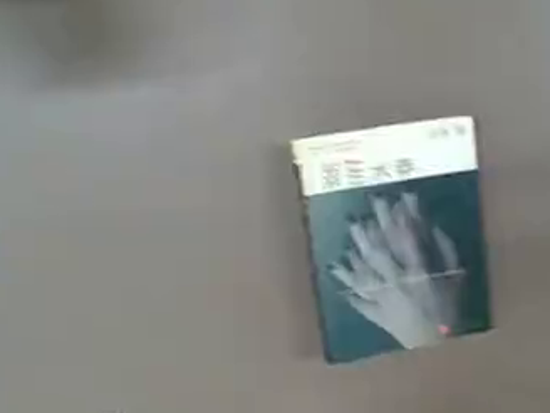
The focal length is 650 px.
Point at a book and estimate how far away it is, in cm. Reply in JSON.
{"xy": [389, 192], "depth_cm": 59.4}
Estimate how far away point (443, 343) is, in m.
0.649
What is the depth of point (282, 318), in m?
0.641
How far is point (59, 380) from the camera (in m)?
0.647
